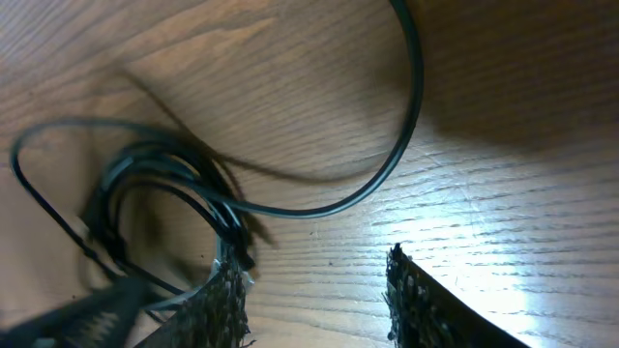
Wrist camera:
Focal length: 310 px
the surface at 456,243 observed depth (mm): 138
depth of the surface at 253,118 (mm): 172
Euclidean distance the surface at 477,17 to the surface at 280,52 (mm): 85
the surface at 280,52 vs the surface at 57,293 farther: surface at 57,293
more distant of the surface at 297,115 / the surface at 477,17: surface at 297,115
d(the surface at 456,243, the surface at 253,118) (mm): 118
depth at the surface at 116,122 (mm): 233
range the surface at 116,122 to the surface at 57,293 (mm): 289
